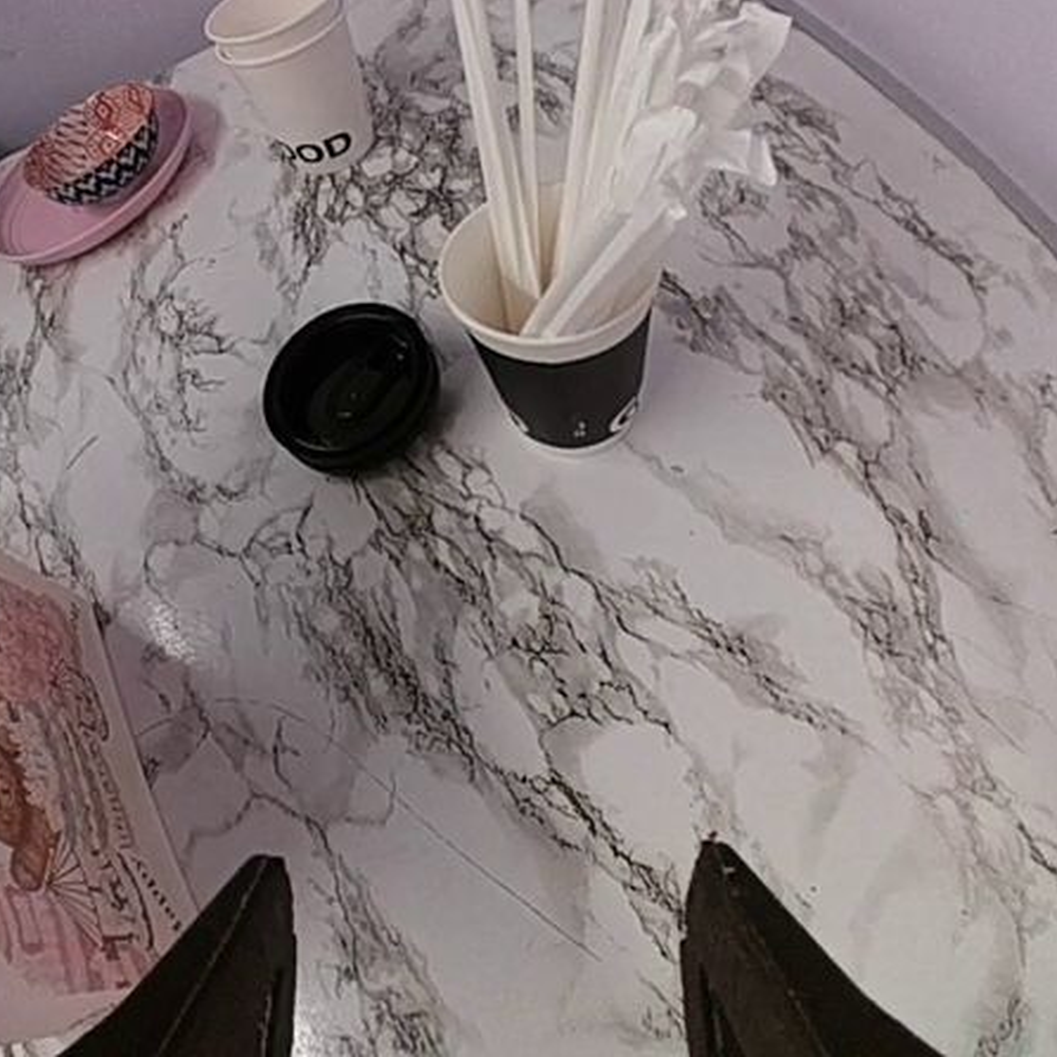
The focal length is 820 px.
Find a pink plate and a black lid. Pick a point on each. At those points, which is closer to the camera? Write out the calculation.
Pink plate: pixel (29, 228), depth ≈ 58.0 cm
Black lid: pixel (349, 392), depth ≈ 41.7 cm
Comparison: 41.7 < 58.0
Answer: black lid
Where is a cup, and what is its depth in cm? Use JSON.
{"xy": [280, 36], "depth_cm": 42.2}
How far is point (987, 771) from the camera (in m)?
0.287
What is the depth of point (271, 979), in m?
0.082
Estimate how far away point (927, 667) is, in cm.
31.4
